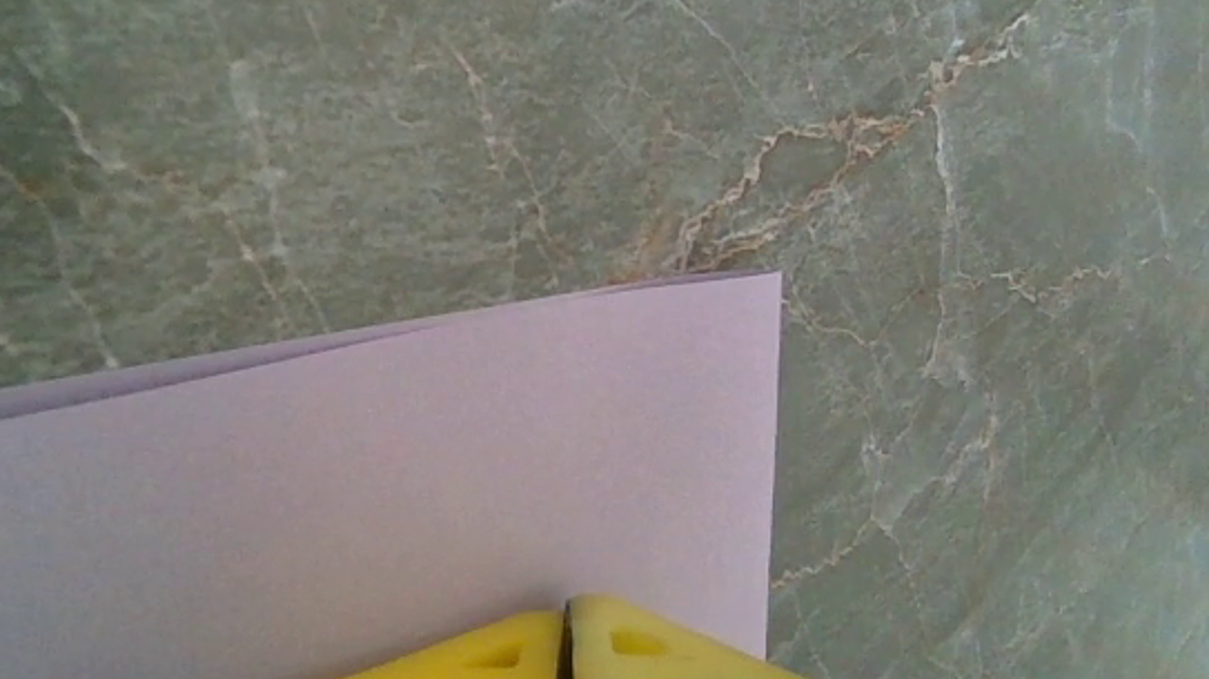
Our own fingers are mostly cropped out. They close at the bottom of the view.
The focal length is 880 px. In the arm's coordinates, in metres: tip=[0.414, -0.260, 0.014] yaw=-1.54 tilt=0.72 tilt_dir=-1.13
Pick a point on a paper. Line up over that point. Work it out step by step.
Paper: pixel (87, 582)
Spot straight below the gripper: (552, 645)
Offset right in the image ≈ -0.043 m
Offset up in the image ≈ 0.021 m
Image right, in the arm's axes = (cos(yaw), sin(yaw)) = (cos(-1.54), sin(-1.54)) = (0.031, -1.000)
Image up, in the arm's axes = (-sin(yaw), cos(yaw)) = (1.000, 0.031)
Move = offset right × image right + offset up × image up = -0.043 × (0.031, -1.000) + 0.021 × (1.000, 0.031) = (0.020, 0.044) m
New position = tip + move = (0.414, -0.260) + (0.020, 0.044) = (0.434, -0.216) m
Length of the move = √(0.020² + 0.044²) = 0.048 m
Lined up already (within 0.02 m)? 0.048 ≥ 0.02, so no
